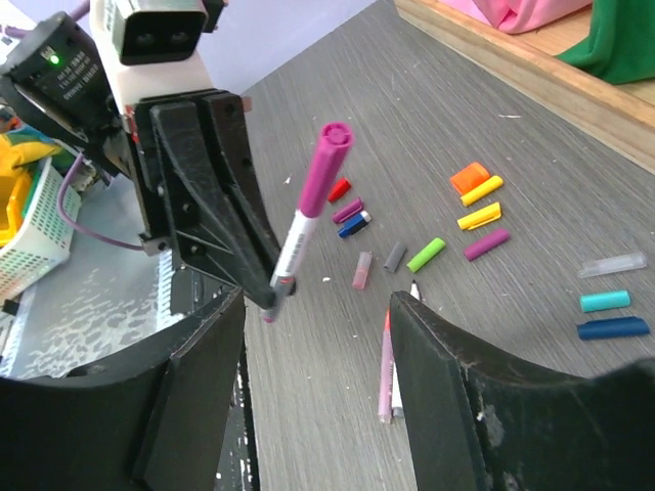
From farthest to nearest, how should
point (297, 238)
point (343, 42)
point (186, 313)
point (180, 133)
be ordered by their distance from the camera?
point (343, 42)
point (186, 313)
point (180, 133)
point (297, 238)

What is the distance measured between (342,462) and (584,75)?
1.315 feet

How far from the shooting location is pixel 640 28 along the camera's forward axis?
0.321 m

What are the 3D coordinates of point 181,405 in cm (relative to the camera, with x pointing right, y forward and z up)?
(-3.0, 8.4, -3.3)

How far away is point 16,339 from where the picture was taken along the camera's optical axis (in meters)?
0.719

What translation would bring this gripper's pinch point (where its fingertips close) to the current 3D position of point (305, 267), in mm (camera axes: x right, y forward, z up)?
(-17, 322, -3)

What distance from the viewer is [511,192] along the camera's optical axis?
39.0 cm

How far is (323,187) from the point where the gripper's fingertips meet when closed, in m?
0.044

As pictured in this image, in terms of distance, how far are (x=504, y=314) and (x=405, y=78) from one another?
373 mm

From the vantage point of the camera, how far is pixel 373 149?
1.701ft

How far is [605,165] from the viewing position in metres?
0.358

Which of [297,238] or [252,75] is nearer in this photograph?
[297,238]

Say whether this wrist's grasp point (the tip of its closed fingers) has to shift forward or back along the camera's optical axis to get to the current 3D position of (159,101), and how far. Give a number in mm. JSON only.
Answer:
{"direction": "forward", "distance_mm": 66}

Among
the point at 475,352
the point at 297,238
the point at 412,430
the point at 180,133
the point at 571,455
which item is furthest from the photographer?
the point at 180,133

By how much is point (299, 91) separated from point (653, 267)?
55.8 centimetres

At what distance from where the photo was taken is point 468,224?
387mm

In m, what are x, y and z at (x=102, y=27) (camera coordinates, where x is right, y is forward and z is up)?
(-0.118, 0.214, 0.120)

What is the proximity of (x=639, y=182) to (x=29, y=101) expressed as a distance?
1.519 ft

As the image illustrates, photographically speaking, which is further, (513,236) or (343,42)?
(343,42)

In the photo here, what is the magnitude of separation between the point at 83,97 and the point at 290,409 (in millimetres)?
309

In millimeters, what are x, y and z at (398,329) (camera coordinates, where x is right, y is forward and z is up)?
(25, 134, -27)

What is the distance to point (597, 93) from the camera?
0.341 m

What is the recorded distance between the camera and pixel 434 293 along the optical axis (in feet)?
1.235

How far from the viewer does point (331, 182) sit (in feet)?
0.518

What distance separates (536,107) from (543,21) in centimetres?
12.1

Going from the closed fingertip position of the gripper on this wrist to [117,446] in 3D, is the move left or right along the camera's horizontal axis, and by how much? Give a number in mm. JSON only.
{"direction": "left", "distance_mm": 29}

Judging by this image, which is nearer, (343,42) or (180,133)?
(180,133)
